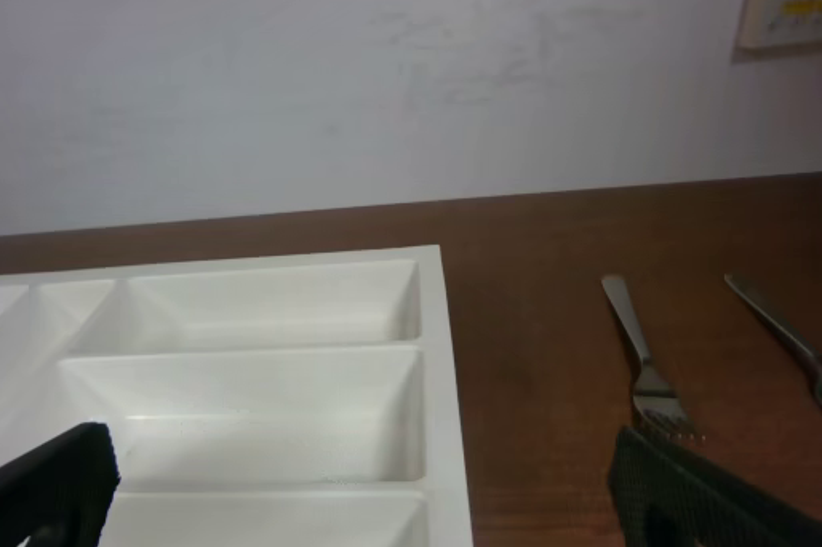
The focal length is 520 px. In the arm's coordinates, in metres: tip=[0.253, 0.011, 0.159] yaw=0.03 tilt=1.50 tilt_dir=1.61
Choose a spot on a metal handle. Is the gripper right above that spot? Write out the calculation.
Metal handle: at (811, 359)
Spot straight below the gripper: below the picture
Gap right in the picture ≈ 0.272 m
Gap up in the picture ≈ 0.191 m
Picture right, in the arm's axes = (cos(yaw), sin(yaw)) = (cos(0.03), sin(0.03)) = (1.000, 0.030)
Picture up, in the arm's axes = (-sin(yaw), cos(yaw)) = (-0.030, 1.000)
Move = gap right × picture right + gap up × picture up = 0.272 × (1.000, 0.030) + 0.191 × (-0.030, 1.000) = (0.266, 0.199) m
Goal = tip + move = (0.253, 0.011) + (0.266, 0.199) = (0.519, 0.210) m
Distance to move = √(0.266² + 0.199²) = 0.332 m
Lined up (within 0.02 m)? 0.332 ≥ 0.02, so no
